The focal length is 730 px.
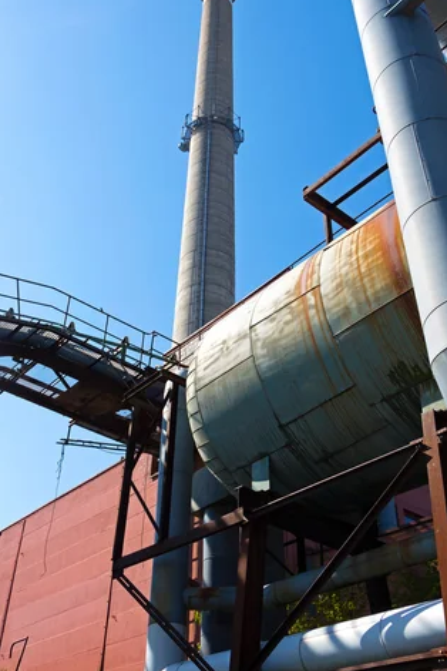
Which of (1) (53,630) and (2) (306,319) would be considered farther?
(1) (53,630)

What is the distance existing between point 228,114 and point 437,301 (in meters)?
33.1

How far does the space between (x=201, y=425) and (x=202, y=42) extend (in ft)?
117

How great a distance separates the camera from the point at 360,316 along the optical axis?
9.31 m

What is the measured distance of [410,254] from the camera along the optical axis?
7.91 metres

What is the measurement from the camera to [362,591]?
16.5 meters

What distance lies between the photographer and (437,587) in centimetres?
1476

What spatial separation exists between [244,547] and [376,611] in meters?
3.62

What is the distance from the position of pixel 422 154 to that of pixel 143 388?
23.8ft

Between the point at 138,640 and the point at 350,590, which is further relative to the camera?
the point at 138,640

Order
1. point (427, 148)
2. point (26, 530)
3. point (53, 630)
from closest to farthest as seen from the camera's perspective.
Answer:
point (427, 148)
point (53, 630)
point (26, 530)

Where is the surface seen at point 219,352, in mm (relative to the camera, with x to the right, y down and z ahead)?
(-57, 265, 11410)

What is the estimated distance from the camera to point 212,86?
39.2 meters

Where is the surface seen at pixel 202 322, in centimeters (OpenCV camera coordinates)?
(-85, -53, 2985)

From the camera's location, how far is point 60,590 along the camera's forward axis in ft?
80.0

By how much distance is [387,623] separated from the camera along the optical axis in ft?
26.5

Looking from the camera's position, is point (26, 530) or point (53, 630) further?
point (26, 530)

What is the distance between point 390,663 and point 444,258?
156 inches

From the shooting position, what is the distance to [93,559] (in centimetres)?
2332

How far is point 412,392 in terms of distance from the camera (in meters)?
9.05

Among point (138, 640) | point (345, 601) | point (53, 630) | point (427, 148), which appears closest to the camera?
point (427, 148)

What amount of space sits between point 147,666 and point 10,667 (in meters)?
16.1

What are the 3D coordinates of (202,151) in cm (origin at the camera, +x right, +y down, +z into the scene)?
(-104, -923, 3616)
